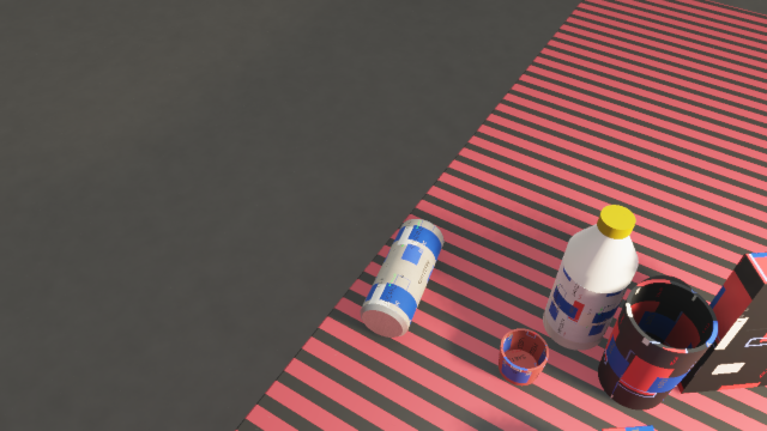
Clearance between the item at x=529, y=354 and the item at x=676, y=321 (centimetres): 5.4
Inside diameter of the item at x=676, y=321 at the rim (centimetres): 6.9
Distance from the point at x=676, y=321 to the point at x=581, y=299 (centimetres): 9.1
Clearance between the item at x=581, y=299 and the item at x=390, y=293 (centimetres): 12.8
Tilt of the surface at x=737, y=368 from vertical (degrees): 0
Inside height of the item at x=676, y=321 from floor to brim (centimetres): 11.2
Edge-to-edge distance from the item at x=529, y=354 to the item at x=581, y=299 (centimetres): 2.9
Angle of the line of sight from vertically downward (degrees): 43
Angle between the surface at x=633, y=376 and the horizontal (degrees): 87
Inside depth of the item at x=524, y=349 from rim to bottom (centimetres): 3.3
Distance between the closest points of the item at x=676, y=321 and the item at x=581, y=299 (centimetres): 0.9
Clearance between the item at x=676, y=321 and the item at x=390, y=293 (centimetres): 19.1
